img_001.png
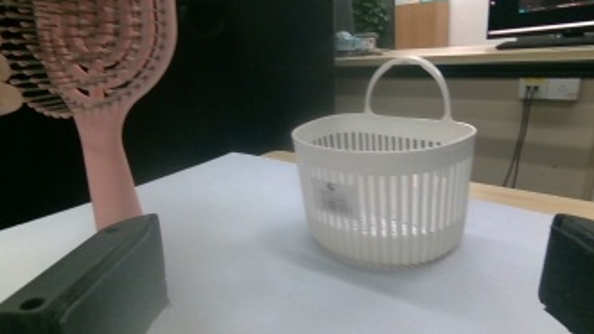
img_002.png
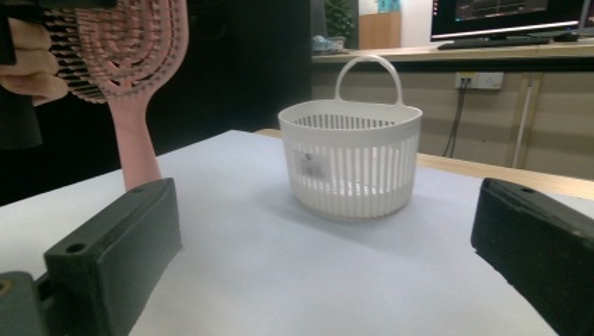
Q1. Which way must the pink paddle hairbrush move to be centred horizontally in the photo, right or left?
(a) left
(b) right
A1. b

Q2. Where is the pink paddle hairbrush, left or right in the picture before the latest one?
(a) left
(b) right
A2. a

